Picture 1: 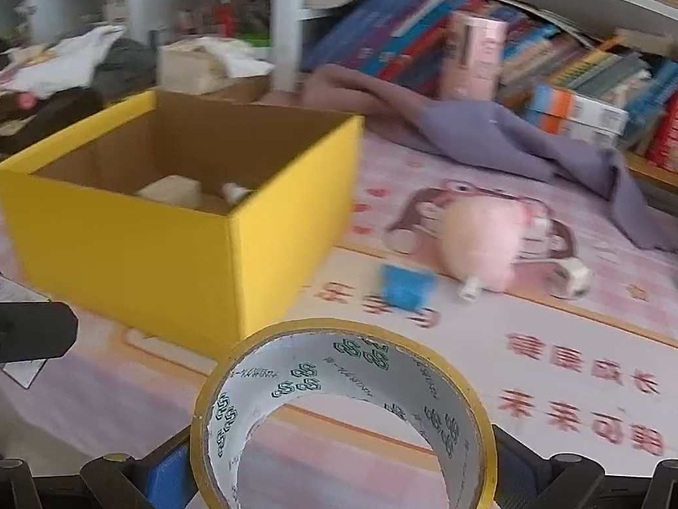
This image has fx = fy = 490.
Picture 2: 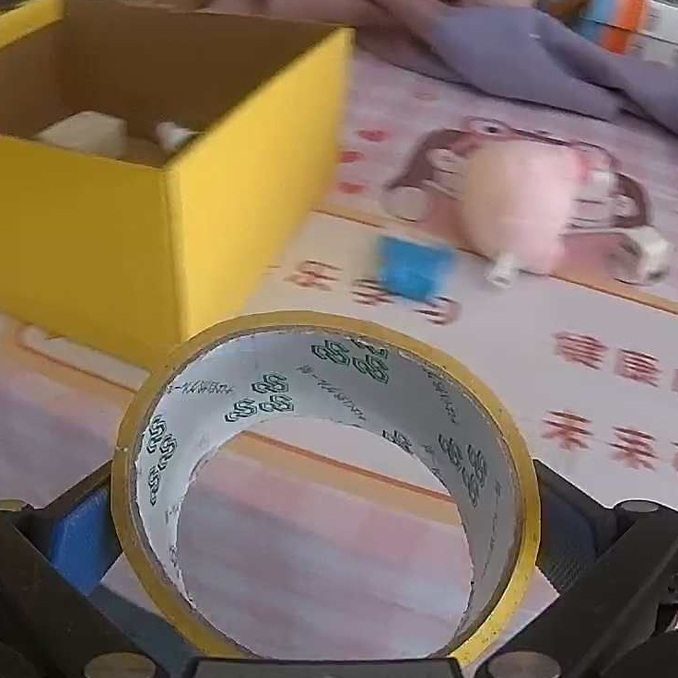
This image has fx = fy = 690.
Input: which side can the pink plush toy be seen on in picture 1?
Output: right
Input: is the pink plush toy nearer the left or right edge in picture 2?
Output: right
